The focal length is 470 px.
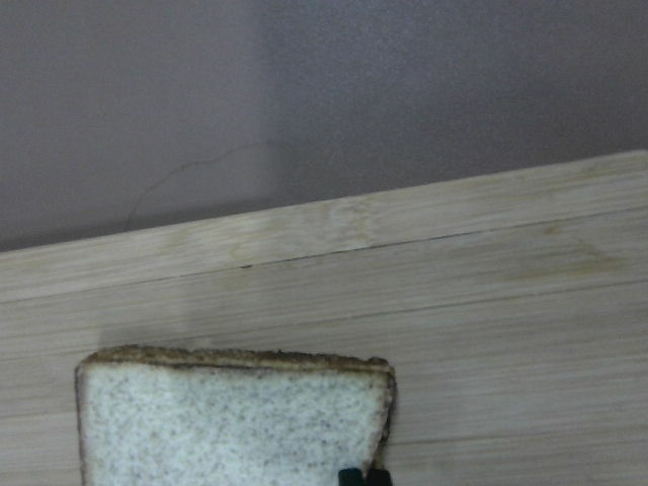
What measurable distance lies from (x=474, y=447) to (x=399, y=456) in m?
0.025

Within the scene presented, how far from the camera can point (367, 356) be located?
16.1cm

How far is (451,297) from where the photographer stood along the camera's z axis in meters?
0.156

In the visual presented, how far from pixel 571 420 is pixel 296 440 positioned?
0.089 meters

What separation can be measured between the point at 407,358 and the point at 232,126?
111 millimetres

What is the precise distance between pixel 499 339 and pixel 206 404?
9.7cm

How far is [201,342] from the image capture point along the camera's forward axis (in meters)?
0.171

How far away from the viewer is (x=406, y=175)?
0.176m

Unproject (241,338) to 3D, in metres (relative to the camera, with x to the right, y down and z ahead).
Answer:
(-0.030, 0.035, 0.168)

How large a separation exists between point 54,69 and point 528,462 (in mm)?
239

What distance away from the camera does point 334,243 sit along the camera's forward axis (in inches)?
6.39

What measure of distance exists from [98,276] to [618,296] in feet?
0.595

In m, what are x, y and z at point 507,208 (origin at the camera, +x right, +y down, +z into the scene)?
(0.060, -0.011, 0.153)

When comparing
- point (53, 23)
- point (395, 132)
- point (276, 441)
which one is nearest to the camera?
point (276, 441)

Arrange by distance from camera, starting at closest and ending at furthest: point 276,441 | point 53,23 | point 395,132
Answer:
1. point 276,441
2. point 395,132
3. point 53,23

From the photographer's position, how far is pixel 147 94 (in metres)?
0.192

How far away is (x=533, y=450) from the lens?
15.4 cm

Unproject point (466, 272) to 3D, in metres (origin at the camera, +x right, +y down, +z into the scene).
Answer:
(0.047, 0.010, 0.155)

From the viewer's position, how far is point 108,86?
19.5cm

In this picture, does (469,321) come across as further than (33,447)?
No

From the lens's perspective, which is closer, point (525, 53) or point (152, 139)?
point (525, 53)

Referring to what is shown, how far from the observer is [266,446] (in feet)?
0.489

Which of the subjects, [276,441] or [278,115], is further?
[278,115]
